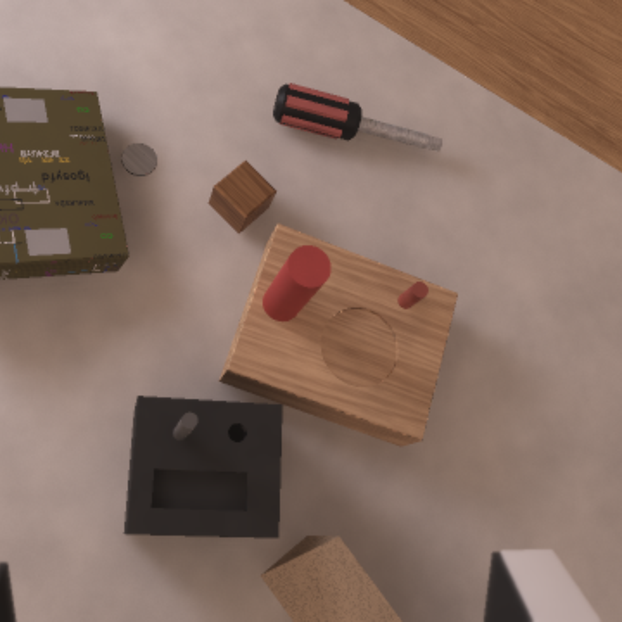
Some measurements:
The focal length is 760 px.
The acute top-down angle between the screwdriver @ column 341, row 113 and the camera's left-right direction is 8°.
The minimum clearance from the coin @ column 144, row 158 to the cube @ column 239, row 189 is 0.038 meters.
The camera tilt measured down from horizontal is 68°.
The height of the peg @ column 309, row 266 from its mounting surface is 0.063 meters.
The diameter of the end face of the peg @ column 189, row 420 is 0.007 meters.
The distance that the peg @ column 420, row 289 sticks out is 0.022 meters.
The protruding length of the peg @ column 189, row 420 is 0.045 meters.
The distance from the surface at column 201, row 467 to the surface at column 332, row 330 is 0.111 meters.
